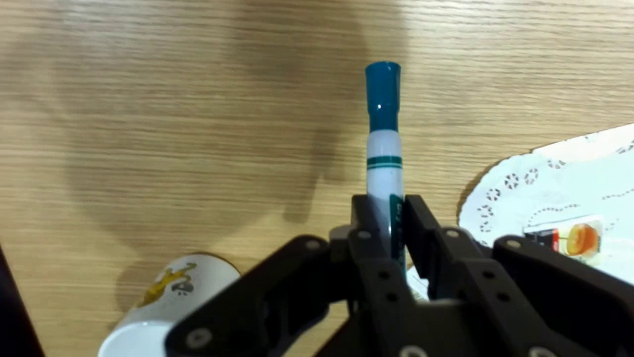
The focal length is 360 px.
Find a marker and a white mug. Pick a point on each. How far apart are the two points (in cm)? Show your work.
Marker: pixel (384, 151), depth ≈ 17.3 cm
White mug: pixel (199, 274), depth ≈ 28.5 cm
Difference in the image plane ≈ 15.3 cm
Depth difference = 28.5 - 17.3 = 11.2 cm
Distance = √(difference in the image plane² + depth difference²) = √(15.3² + 11.2²) = 19.0 cm
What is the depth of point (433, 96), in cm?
26.3
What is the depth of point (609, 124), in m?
0.27
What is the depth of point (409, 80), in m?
0.26
